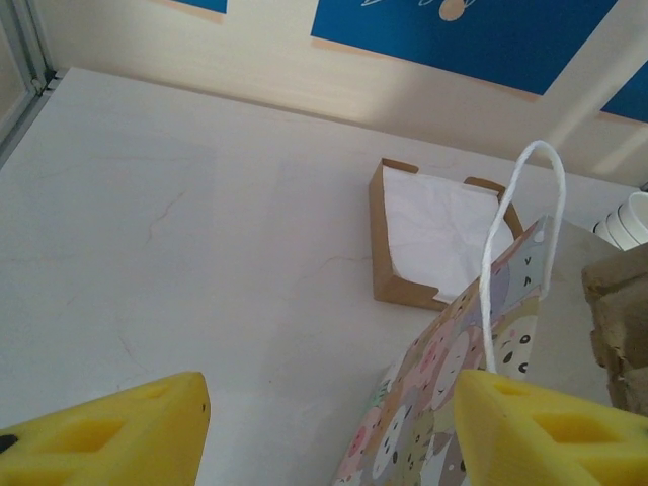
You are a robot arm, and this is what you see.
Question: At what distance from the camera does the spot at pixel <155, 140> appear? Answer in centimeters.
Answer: 55.5 cm

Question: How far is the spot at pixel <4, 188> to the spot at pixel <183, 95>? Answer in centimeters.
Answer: 28.6 cm

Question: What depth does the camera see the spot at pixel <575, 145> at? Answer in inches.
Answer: 30.5 in

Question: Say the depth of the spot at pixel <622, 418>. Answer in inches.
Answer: 2.6 in

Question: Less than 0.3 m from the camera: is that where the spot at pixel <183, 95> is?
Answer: No

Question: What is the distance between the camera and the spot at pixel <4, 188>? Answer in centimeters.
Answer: 45.0 cm

